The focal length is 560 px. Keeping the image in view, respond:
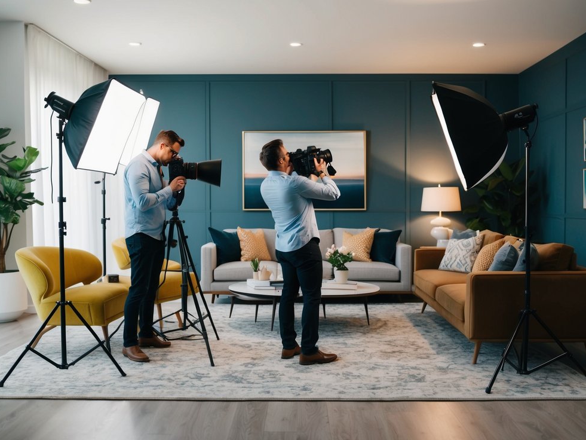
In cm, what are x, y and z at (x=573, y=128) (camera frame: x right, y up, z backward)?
(267, 87, -539)

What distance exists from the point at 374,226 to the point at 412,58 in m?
1.97

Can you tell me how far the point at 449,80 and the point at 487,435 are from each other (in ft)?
17.0

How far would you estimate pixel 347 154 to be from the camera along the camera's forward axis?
21.9ft

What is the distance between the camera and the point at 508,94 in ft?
22.3

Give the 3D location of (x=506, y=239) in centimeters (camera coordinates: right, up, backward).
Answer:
(173, -16, -459)

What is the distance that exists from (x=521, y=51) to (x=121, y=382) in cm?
499

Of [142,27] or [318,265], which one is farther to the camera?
[142,27]

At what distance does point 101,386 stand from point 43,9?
314 centimetres

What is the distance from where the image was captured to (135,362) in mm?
3443

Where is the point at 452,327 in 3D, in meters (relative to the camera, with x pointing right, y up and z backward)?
(1.28, -0.87, -4.52)

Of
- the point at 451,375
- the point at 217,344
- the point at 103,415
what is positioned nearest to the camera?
the point at 103,415

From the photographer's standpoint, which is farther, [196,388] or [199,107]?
[199,107]

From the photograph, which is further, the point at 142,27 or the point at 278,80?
the point at 278,80

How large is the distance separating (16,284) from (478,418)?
12.5ft

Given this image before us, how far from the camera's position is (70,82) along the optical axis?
18.8 feet

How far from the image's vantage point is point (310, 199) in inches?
135

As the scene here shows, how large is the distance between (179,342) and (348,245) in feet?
8.59

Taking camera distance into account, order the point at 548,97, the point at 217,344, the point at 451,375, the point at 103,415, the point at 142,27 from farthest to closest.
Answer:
the point at 548,97, the point at 142,27, the point at 217,344, the point at 451,375, the point at 103,415

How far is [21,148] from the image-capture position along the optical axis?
4894 mm

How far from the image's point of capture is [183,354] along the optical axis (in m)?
3.63

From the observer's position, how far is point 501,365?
300cm

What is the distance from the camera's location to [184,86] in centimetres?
672
